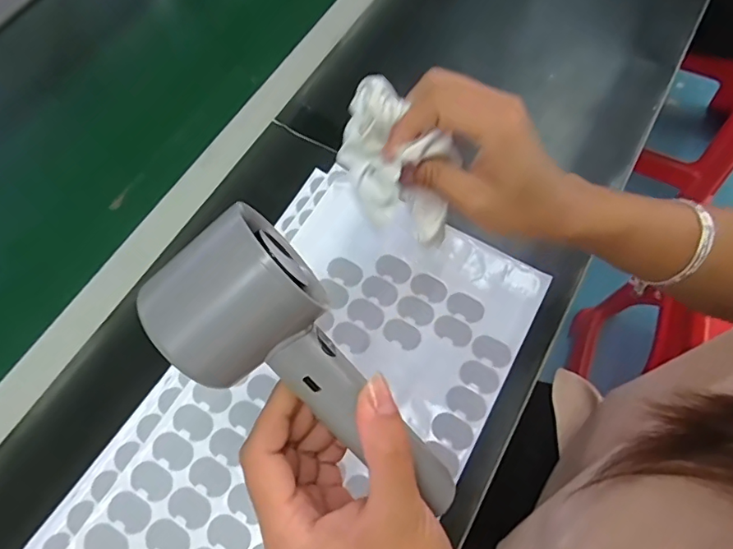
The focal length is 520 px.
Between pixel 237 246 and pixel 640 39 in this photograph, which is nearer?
pixel 237 246

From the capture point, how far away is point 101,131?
69.9 centimetres

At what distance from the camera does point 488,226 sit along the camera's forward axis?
0.311m

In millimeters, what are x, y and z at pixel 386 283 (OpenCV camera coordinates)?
(16, 8, 413)

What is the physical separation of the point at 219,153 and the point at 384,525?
0.358 metres

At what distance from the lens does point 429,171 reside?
0.971 ft

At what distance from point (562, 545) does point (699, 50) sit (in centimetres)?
99.3

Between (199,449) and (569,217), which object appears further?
(199,449)

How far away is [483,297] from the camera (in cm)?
40.7

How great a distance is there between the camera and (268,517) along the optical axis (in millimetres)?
202

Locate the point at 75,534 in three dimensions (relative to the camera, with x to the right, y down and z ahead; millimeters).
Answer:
(-189, 169, 336)

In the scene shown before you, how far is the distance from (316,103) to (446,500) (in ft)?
1.262

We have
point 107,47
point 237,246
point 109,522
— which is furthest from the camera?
point 107,47

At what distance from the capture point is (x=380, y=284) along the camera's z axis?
0.413 m

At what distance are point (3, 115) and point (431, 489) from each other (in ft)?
2.177

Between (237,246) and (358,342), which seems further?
(358,342)

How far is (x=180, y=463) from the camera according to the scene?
0.355m

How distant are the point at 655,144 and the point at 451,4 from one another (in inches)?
43.55

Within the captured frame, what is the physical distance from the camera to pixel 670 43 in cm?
56.7

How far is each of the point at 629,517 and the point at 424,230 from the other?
18.7 centimetres

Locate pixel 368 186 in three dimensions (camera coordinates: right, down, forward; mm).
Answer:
(1, -49, 287)

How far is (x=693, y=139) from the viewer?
4.725 ft

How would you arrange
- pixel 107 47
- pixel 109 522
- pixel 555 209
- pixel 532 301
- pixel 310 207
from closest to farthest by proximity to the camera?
1. pixel 555 209
2. pixel 109 522
3. pixel 532 301
4. pixel 310 207
5. pixel 107 47
